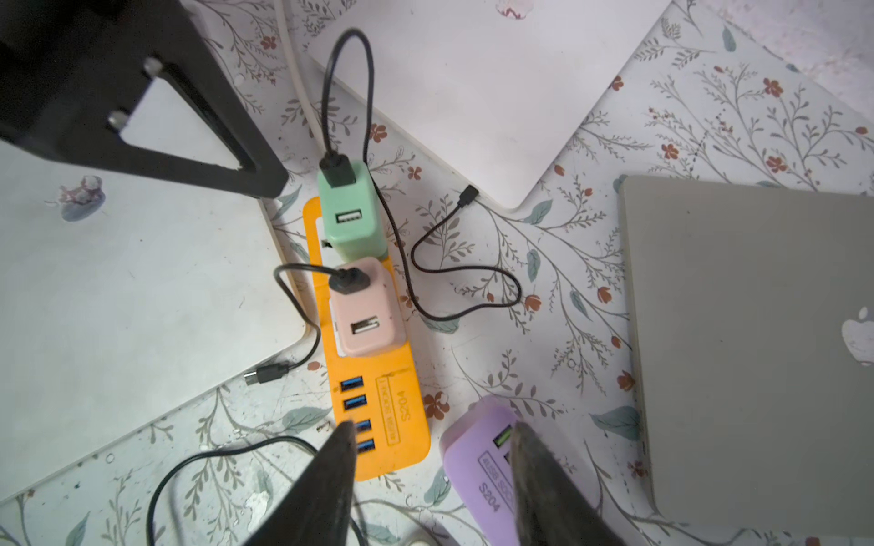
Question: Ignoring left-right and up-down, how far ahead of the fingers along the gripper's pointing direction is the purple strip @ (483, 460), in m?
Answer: About 0.043 m.

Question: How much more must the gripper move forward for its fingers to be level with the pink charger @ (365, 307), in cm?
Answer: Still 5.3 cm.

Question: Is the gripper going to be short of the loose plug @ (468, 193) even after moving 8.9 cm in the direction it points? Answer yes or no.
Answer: yes

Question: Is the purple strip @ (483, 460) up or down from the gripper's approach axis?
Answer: To aim directly at the purple strip @ (483, 460), the end effector must shift, in its own frame, down.

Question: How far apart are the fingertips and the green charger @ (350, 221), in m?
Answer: It measures 0.098 m.

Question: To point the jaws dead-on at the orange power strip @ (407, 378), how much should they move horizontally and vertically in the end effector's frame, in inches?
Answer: The alignment correction needed for the orange power strip @ (407, 378) in the gripper's frame is 0.6 in left and 1.7 in down.

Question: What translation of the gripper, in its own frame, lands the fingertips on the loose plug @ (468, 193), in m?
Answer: In the end effector's frame, the offset from the fingertips to the loose plug @ (468, 193) is 0.025 m right, 0.032 m up and 0.167 m forward.

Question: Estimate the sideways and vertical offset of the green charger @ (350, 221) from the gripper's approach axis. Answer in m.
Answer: The alignment correction needed for the green charger @ (350, 221) in the gripper's own frame is 0.041 m left and 0.040 m up.

